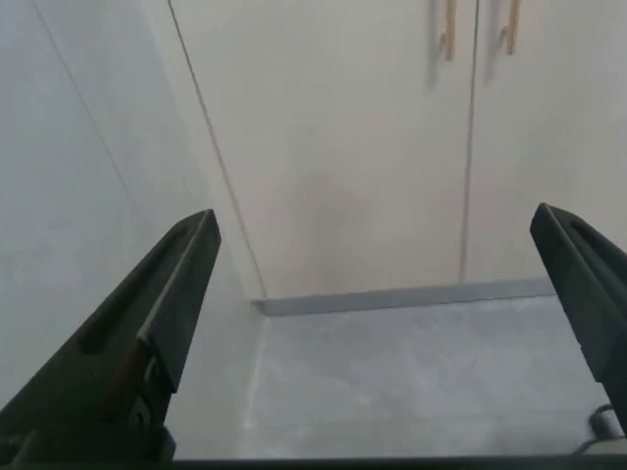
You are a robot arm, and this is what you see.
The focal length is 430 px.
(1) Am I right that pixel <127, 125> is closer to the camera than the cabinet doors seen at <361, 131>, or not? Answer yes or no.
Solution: yes
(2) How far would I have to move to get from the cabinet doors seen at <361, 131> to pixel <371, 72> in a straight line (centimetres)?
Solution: about 8.7 cm
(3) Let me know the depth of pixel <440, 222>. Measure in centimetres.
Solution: about 74.1 cm
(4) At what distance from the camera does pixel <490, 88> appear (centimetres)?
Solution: about 59.5 cm
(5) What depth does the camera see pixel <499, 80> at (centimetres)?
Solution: about 58.8 cm
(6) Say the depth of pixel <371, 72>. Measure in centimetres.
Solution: about 59.2 cm
